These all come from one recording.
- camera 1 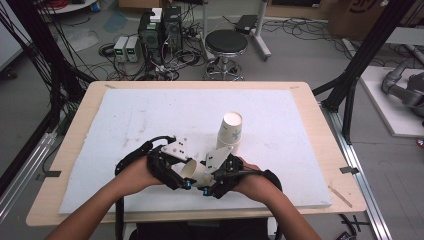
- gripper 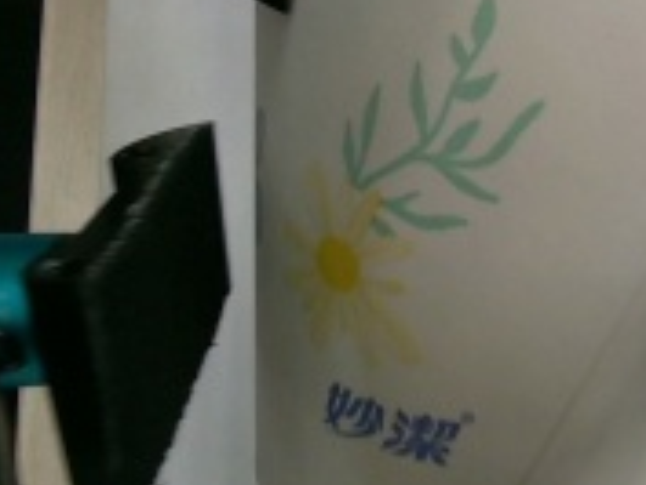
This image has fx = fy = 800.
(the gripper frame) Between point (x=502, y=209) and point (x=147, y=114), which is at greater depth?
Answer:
Point (x=147, y=114)
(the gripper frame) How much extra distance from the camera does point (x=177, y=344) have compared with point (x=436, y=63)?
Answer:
2.1 centimetres
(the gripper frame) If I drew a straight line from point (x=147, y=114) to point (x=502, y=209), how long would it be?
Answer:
13.6 centimetres
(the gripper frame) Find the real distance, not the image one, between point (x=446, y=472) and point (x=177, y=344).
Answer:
3.2 centimetres
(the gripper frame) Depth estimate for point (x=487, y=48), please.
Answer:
6.7 centimetres
